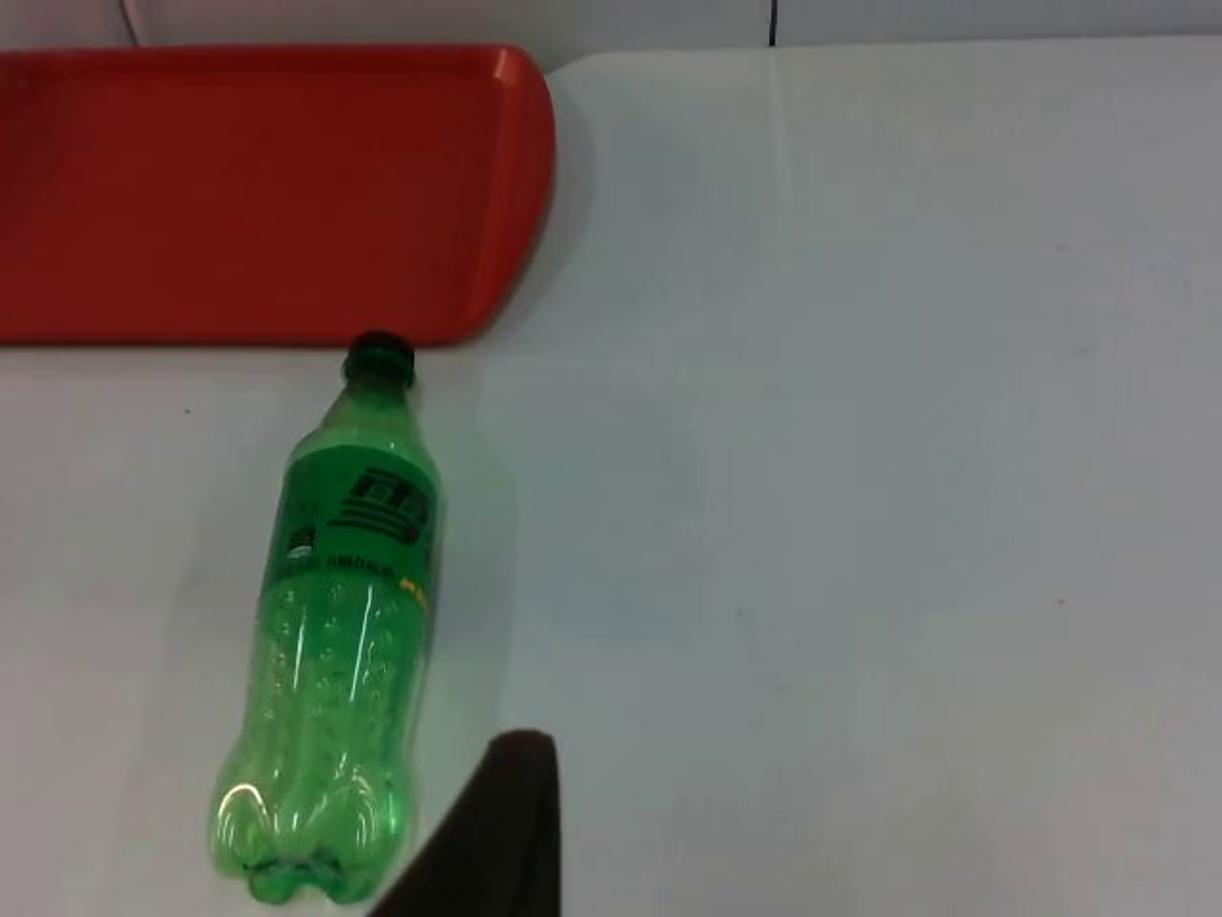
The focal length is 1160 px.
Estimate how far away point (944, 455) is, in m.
0.518
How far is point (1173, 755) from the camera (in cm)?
42.3
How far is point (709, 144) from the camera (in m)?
0.677
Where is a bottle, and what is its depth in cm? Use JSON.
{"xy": [312, 803], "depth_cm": 37.7}
